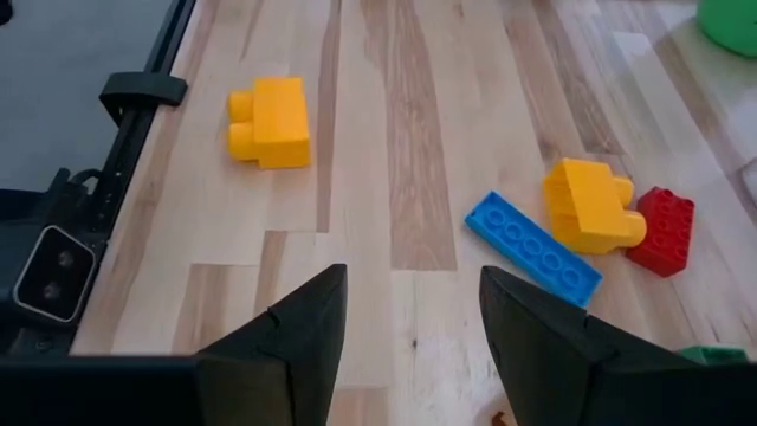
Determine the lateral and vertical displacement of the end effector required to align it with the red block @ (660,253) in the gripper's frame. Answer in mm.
Right: 191 mm, down: 66 mm.
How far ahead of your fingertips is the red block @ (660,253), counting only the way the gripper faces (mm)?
Roughly 149 mm.
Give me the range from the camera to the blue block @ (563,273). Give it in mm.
Roughly 263 mm.
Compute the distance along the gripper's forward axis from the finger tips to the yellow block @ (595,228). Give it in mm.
Roughly 147 mm.
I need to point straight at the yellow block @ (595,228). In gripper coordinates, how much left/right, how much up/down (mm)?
Right: 139 mm, down: 46 mm.
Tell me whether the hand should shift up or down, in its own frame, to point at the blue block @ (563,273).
Down.
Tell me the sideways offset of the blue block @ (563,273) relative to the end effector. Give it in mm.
Right: 116 mm.
